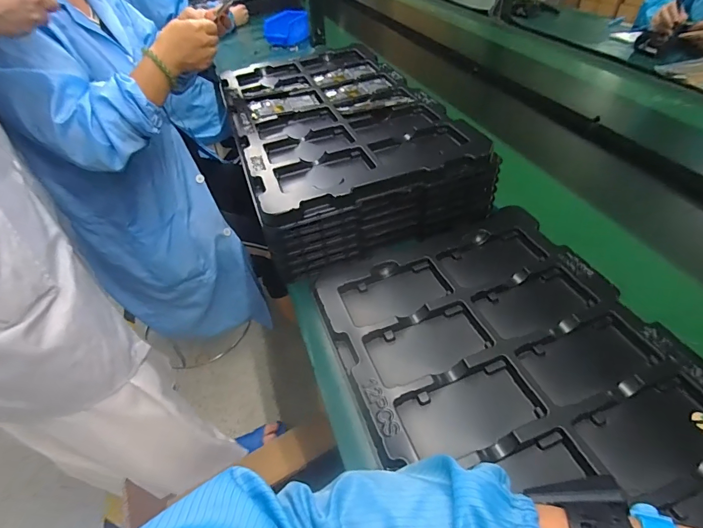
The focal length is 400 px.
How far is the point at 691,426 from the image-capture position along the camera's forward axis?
0.368 m

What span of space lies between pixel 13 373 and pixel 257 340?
779 millimetres

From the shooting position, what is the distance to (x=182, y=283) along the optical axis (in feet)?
3.175

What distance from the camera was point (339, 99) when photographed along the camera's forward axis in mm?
716

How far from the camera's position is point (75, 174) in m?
0.811

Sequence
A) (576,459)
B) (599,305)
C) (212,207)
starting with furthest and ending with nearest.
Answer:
(212,207) → (599,305) → (576,459)

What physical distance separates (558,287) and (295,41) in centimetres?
120.8

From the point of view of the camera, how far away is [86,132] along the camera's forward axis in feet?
2.154

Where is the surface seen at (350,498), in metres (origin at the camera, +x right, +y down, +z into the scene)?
(-0.001, 0.167, 0.282)

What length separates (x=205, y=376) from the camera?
48.10 inches

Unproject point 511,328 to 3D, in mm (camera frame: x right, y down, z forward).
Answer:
(187, 75, 461)

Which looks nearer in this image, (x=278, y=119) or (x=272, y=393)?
(x=278, y=119)

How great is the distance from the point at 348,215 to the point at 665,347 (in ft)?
1.249

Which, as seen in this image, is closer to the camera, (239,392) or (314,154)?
(314,154)

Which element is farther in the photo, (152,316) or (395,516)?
(152,316)

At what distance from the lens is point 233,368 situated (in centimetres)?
126.9

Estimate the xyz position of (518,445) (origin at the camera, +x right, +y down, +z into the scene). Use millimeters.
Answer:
(153, 166, 361)

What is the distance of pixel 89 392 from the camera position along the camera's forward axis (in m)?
0.671

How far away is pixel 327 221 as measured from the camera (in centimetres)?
51.9

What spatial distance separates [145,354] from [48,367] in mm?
180

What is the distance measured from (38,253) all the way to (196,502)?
0.539 m

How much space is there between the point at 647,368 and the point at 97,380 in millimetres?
796

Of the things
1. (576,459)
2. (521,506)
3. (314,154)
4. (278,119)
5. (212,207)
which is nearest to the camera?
(521,506)
